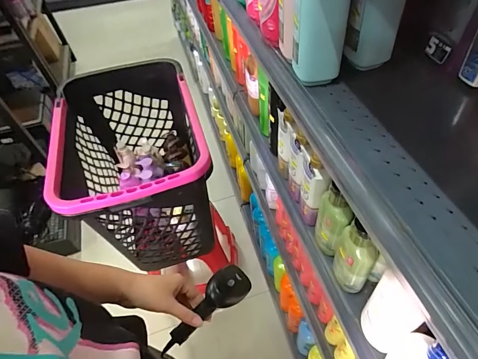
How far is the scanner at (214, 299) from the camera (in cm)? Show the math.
Edge pixels: (162, 350), (251, 286)
Physical size ≈ 18.8 cm
Size in the image = √((251 - 162)² + (350 - 286)²) = 110 px
Focal length ≈ 320 px
Distance = focal length × physical size / size in the image = 320 × 18.8 / 110 = 54.7 cm
